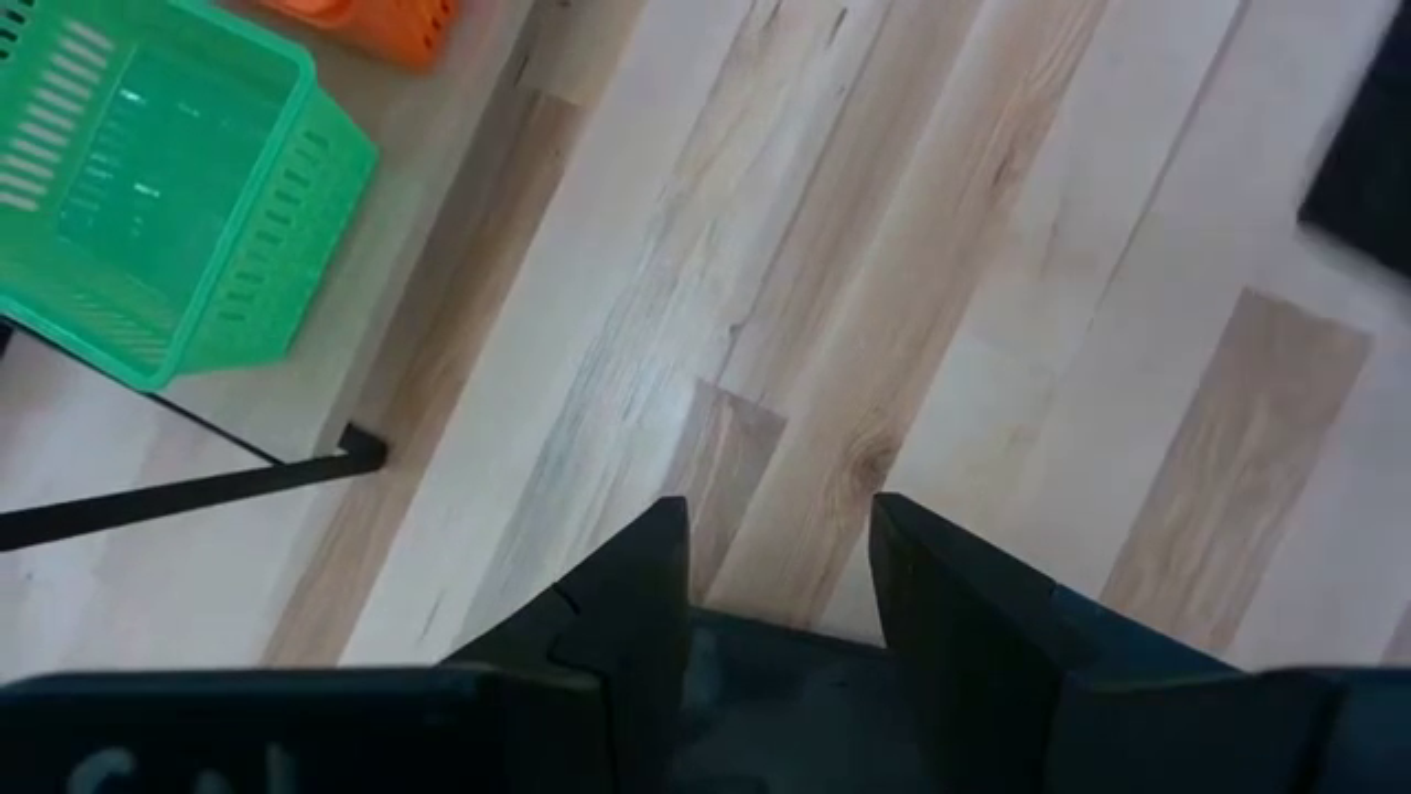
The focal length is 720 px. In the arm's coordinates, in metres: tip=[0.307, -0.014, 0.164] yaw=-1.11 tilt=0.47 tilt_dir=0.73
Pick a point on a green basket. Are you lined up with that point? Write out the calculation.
Green basket: pixel (188, 162)
Spot straight below the gripper: (798, 498)
Gap right in the image ≈ -0.245 m
Gap up in the image ≈ 0.135 m
Image right, in the arm's axes = (cos(yaw), sin(yaw)) = (cos(-1.11), sin(-1.11)) = (0.445, -0.896)
Image up, in the arm's axes = (-sin(yaw), cos(yaw)) = (0.896, 0.445)
Move = gap right × image right + gap up × image up = -0.245 × (0.445, -0.896) + 0.135 × (0.896, 0.445) = (0.012, 0.280) m
New position = tip + move = (0.307, -0.014) + (0.012, 0.280) = (0.319, 0.266) m
Length of the move = √(0.012² + 0.280²) = 0.280 m
Lined up (within 0.02 m)? 0.280 ≥ 0.02, so no
